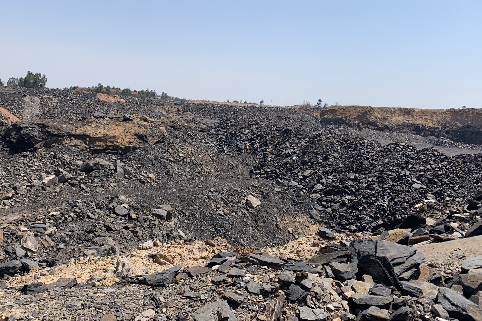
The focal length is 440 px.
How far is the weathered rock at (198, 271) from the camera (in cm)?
505.0
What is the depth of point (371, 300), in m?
4.015
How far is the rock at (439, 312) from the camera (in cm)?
440.0
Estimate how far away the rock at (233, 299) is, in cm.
440.0
